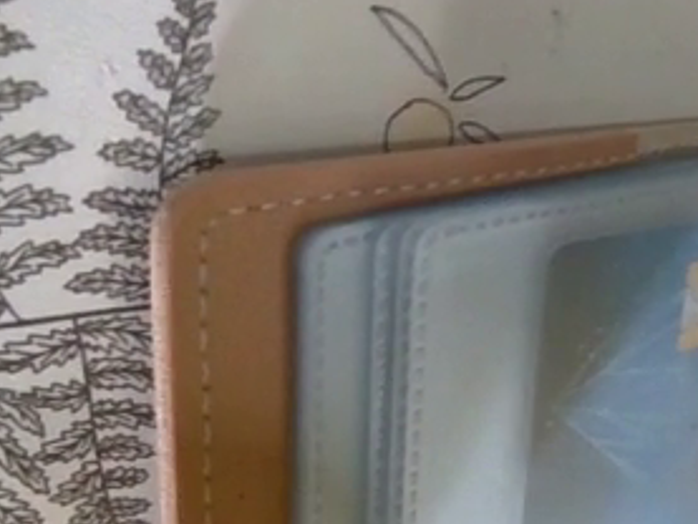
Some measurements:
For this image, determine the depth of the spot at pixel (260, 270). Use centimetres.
The depth is 8.8 centimetres.

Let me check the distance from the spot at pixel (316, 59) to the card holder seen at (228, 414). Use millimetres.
Around 33 millimetres, point to point.

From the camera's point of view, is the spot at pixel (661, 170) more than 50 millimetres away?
yes

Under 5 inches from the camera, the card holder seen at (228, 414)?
yes

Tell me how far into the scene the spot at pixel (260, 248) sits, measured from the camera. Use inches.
Roughly 3.4 inches.

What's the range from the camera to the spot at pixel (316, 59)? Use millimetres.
Approximately 90 millimetres.

